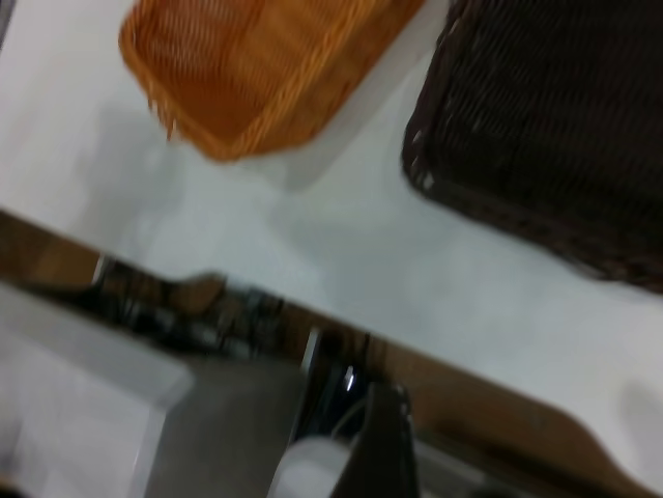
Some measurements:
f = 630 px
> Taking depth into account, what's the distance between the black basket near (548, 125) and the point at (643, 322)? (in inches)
5.6 inches
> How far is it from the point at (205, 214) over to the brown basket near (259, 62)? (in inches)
5.8 inches
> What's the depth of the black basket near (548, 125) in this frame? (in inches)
16.8 inches
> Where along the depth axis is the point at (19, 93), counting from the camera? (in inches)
31.4 inches
